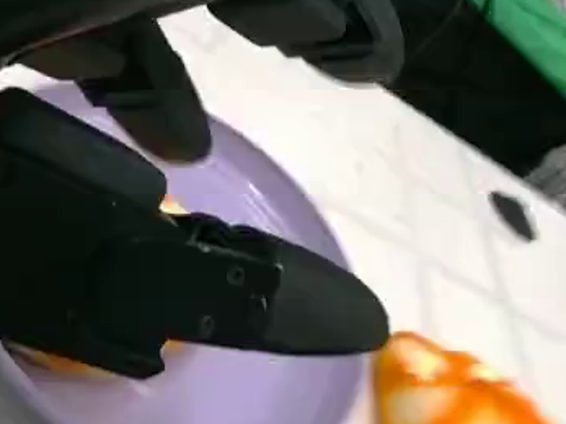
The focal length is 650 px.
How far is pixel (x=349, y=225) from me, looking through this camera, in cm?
42.2 centimetres
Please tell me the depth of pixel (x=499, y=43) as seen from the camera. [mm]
832 millimetres
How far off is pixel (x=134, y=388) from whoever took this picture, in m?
0.252 metres
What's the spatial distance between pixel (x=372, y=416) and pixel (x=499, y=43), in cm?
65.1 centimetres
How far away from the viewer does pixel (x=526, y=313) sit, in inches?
19.2 inches
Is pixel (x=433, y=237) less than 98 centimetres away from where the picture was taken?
Yep
